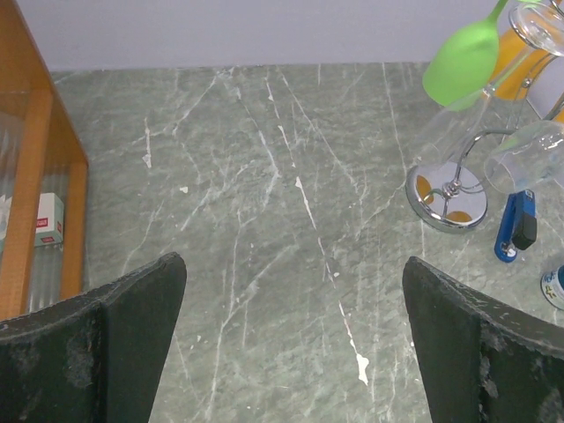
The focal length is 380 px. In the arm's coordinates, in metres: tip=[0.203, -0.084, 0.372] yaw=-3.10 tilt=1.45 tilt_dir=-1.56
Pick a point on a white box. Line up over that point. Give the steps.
White box: pixel (49, 224)
Where the gripper would land: (238, 386)
Offset right in the picture ≈ -0.244 m
Offset up in the picture ≈ 0.162 m
Picture right, in the arm's axes = (cos(yaw), sin(yaw)) = (cos(-3.10), sin(-3.10)) = (-0.999, -0.042)
Picture up, in the arm's axes = (-sin(yaw), cos(yaw)) = (0.042, -0.999)
Move = offset right * picture right + offset up * picture up = -0.244 * (-0.999, -0.042) + 0.162 * (0.042, -0.999) = (0.251, -0.152) m
Goal = tip + move = (0.203, -0.084) + (0.251, -0.152) = (0.454, -0.236) m
Distance to move = sqrt(0.251^2 + (-0.152)^2) = 0.293 m
Lined up before the move (within 0.02 m)? 0.293 >= 0.02, so no
